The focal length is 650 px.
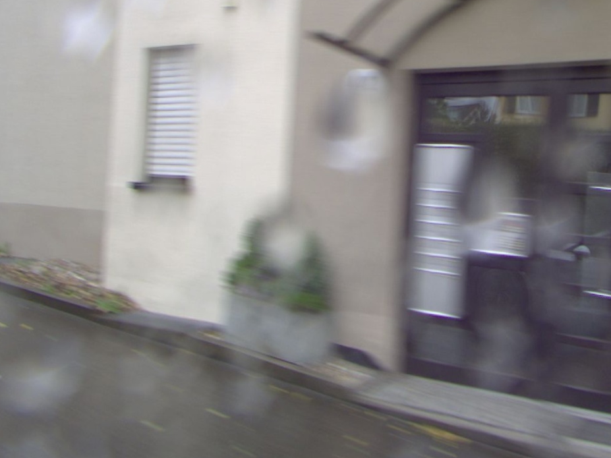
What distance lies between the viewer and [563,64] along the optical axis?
3.99 metres

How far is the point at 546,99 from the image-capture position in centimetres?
417

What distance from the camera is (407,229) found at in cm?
473

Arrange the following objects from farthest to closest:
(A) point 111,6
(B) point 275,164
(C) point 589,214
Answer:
(A) point 111,6, (C) point 589,214, (B) point 275,164

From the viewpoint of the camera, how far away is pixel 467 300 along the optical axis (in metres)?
4.45

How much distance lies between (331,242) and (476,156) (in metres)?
1.28

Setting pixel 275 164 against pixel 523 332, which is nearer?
pixel 275 164

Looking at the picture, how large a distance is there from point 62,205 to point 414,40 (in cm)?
477

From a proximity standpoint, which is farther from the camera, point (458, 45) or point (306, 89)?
point (306, 89)

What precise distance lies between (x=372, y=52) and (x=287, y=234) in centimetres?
153

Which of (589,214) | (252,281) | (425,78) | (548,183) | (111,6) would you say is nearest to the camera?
(548,183)

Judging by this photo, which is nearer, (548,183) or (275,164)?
(548,183)

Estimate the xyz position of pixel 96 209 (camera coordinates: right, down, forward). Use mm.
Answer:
(-2220, -205, 7335)

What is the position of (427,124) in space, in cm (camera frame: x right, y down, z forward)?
(89, -73, 465)

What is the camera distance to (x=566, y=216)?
410 cm

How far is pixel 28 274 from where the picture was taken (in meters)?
6.94

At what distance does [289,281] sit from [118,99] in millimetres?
2723

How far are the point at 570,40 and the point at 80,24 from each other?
560cm

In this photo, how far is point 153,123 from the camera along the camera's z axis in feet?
20.6

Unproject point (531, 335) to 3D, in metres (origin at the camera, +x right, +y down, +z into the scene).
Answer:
(2.80, 1.27, 7.85)

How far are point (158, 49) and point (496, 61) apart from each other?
10.9 ft

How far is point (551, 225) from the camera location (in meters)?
4.14

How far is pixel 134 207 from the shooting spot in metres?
6.23
